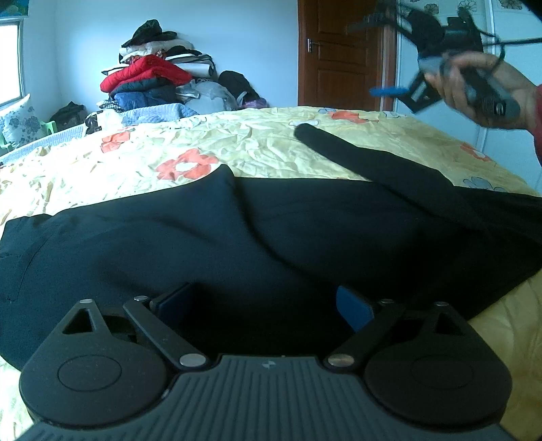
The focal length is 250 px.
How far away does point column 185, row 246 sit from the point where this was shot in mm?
around 174 mm
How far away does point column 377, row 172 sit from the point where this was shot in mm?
around 258 mm
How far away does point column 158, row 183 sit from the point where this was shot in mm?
around 293 mm
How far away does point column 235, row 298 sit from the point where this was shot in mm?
around 136 mm
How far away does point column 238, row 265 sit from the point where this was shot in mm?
around 158 mm
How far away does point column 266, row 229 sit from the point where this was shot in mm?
around 194 mm
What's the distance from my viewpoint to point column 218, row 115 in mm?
around 603 mm
